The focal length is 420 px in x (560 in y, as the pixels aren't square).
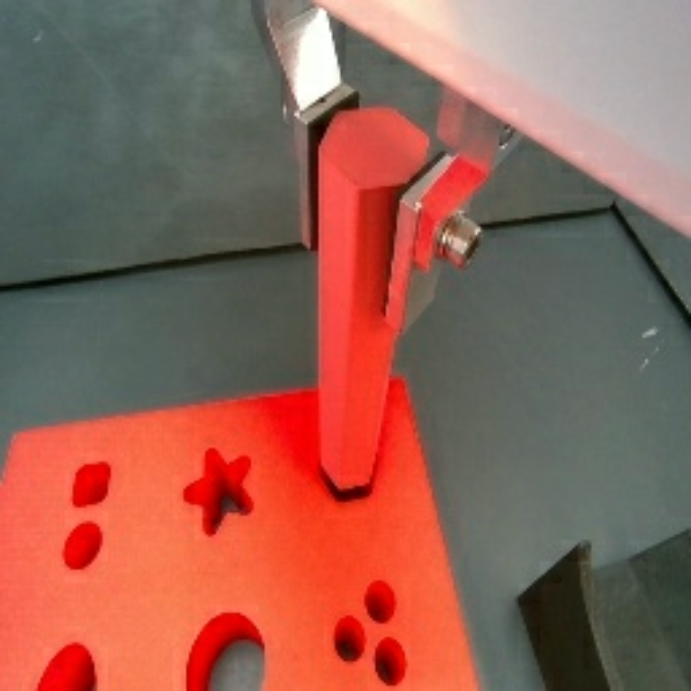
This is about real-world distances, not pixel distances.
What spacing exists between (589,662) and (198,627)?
0.185m

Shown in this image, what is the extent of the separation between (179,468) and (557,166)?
1.307ft

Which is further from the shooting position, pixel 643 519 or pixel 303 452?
pixel 643 519

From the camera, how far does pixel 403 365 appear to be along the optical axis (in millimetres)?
333

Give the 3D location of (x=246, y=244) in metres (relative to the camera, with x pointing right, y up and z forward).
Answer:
(-0.079, 0.069, 0.372)

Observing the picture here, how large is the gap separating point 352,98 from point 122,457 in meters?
0.190

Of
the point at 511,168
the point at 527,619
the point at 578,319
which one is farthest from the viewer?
the point at 511,168

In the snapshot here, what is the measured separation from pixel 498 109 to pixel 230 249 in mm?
323

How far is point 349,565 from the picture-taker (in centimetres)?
21.2

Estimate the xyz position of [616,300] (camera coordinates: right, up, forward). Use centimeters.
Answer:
(25.3, 3.2, 37.9)

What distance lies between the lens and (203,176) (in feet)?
1.168

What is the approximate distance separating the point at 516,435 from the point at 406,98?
239 millimetres

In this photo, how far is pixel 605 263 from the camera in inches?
15.78

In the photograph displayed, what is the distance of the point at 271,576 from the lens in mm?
208

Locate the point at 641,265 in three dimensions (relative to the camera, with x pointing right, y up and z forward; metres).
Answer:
(0.292, 0.060, 0.403)

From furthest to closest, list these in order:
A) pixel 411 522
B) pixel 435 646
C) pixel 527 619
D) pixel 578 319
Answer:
pixel 578 319 → pixel 527 619 → pixel 411 522 → pixel 435 646

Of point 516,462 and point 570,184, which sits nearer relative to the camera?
point 516,462

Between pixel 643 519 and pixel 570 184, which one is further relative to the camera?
pixel 570 184

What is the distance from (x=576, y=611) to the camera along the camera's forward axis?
20.4 centimetres

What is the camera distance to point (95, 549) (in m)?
0.225

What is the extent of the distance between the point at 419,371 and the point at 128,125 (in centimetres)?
27.7

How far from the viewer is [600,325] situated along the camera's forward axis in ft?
1.193

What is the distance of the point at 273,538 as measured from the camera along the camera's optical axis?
8.52 inches
